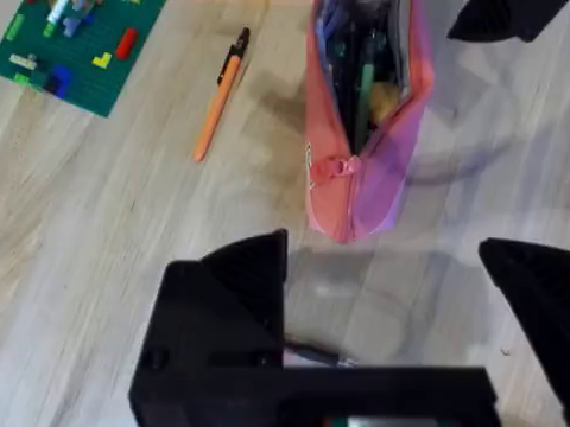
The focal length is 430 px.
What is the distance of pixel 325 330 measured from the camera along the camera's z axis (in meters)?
0.384

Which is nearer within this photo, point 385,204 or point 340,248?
point 385,204

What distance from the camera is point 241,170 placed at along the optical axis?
1.390ft

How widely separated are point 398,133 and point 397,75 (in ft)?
0.254

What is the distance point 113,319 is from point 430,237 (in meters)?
0.306

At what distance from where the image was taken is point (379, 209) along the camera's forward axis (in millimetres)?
358

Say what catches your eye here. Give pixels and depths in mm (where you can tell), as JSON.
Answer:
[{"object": "bag", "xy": [368, 131]}, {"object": "orange pen", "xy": [220, 95], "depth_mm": 434}, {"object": "green board", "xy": [77, 48], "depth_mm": 470}]

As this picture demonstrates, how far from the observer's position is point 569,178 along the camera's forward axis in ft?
1.253

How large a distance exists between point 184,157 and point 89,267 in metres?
0.143

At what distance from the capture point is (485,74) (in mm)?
410

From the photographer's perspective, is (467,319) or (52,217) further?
(52,217)

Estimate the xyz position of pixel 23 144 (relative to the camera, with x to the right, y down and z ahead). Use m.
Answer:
(-0.278, -0.074, 0.462)

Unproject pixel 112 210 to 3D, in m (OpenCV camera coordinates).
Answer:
(-0.173, -0.003, 0.434)

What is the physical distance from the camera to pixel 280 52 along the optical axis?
441 millimetres

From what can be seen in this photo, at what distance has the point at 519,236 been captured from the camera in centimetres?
37.8

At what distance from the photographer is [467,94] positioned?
40.8 cm

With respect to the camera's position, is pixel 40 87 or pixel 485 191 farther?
pixel 40 87

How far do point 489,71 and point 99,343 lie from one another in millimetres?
451
